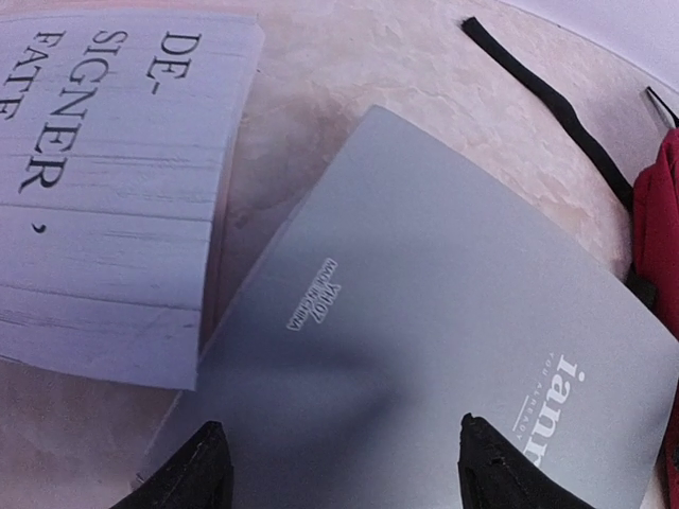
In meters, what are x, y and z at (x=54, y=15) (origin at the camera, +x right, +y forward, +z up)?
(-0.132, 0.111, 0.111)

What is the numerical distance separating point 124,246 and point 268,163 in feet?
0.273

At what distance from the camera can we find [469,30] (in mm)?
236

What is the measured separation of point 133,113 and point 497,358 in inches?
5.95

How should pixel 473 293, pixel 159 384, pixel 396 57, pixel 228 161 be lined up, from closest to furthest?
pixel 159 384 < pixel 473 293 < pixel 228 161 < pixel 396 57

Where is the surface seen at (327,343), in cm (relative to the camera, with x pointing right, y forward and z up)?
(-0.4, 11.0, -2.6)

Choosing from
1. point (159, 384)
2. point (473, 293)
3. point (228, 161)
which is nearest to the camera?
point (159, 384)

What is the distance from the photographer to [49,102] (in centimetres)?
9.8

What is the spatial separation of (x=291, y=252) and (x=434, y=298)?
0.161ft

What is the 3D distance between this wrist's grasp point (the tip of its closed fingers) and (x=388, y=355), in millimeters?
30

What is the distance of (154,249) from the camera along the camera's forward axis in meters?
0.095

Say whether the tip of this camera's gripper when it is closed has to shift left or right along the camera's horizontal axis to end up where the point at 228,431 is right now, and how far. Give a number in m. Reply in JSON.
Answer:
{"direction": "left", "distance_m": 0.033}

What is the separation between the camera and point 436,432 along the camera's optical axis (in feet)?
0.359

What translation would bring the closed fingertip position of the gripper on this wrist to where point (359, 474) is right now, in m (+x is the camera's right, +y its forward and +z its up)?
(0.004, 0.006, -0.016)

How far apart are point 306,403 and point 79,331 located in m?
0.067

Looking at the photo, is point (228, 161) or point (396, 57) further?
point (396, 57)

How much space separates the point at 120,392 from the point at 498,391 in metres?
0.138

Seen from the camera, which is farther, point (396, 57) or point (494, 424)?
point (396, 57)

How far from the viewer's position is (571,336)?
13.1 cm

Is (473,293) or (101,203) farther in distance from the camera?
(473,293)

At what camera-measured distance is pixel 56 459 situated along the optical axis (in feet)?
0.329

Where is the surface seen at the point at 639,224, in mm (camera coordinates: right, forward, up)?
(217, 211, 23)

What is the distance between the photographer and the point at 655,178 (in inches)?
7.54

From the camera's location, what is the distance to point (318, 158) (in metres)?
0.168

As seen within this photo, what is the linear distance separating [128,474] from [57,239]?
0.090 m

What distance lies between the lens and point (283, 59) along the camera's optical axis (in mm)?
182

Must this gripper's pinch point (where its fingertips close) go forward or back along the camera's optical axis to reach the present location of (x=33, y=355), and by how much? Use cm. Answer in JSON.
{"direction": "back", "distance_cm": 2.0}
